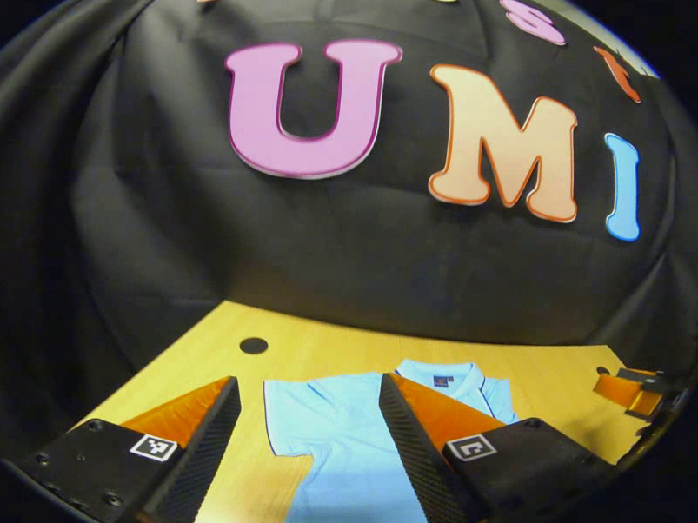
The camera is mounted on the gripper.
Q: Quick one: depth of the light-blue polo shirt at column 340, row 467 (cm)?
A: about 23.5 centimetres
Q: Find the depth of pixel column 82, row 205. Give it in cm.
A: about 41.0 centimetres
Q: depth check: the tabletop at column 253, row 346 beyond pixel column 404, row 415?
A: yep
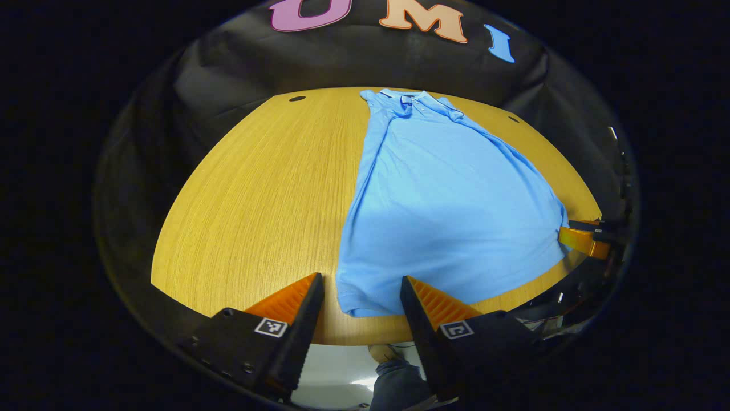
Q: Quick one: depth of the light blue polo shirt at column 445, row 200 (cm)?
A: about 18.5 centimetres
Q: Find the depth of the round wooden table at column 256, row 194. Give it in cm.
A: about 19.3 centimetres
Q: depth check: pixel column 214, row 180 beyond pixel column 277, row 327?
A: yep
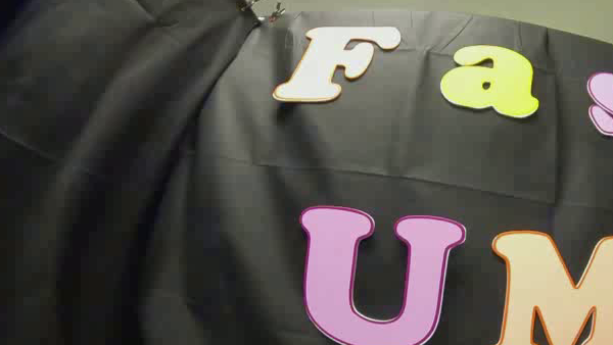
Q: Quick one: depth of the black cloth wall at column 391, row 185 (cm)?
A: about 58.8 centimetres
Q: Find the depth of pixel column 391, row 77. Give it in cm.
A: about 73.1 centimetres
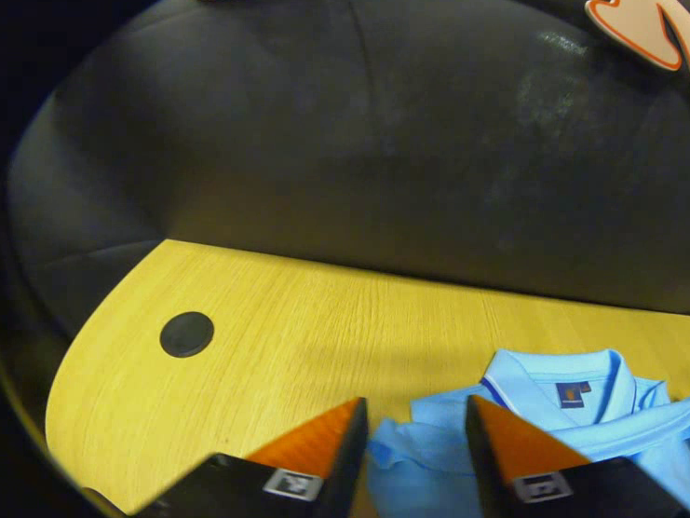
Q: Quick one: depth of the light blue polo shirt at column 575, row 427 (cm)?
A: about 13.4 centimetres
Q: Find the depth of pixel column 395, row 466. Give it in cm.
A: about 13.3 centimetres
